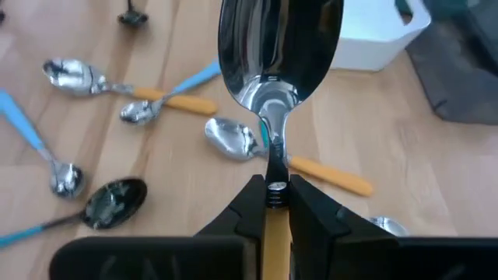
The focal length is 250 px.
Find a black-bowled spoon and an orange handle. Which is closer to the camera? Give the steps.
Black-bowled spoon: pixel (114, 202), depth ~ 21.7 cm
Orange handle: pixel (348, 181), depth ~ 27.0 cm
Depths: 21.7 < 27.0
Closer: black-bowled spoon
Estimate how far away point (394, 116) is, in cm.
33.2
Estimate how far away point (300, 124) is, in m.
0.31
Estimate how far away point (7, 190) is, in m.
0.23
